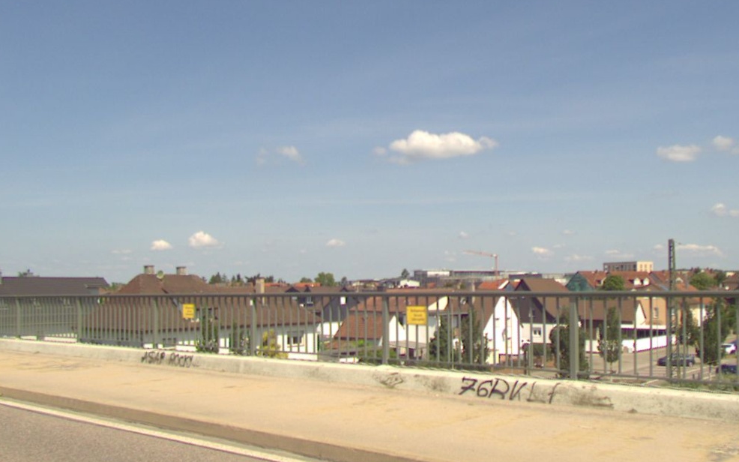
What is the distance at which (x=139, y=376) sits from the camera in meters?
10.9

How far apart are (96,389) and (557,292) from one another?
596 centimetres

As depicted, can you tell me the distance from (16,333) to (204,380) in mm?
7435

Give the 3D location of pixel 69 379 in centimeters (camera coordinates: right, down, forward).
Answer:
(-429, 207, 1056)

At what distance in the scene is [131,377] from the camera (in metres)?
10.6

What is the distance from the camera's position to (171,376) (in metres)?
10.8

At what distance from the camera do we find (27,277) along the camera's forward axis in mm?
70070

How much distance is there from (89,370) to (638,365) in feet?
28.4

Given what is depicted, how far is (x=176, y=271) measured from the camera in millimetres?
60191

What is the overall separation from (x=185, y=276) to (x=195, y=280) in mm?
894

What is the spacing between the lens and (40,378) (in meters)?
10.9

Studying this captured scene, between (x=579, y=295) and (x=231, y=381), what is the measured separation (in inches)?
194

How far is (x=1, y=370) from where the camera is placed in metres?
12.1

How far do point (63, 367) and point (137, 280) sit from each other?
152 feet

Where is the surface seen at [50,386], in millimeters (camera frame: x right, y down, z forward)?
(-4279, 2033, 9901)

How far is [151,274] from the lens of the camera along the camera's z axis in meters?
58.1

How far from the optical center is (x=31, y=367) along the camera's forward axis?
40.5 feet

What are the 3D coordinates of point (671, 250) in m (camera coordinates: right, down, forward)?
(23.76, 1.53, 58.98)
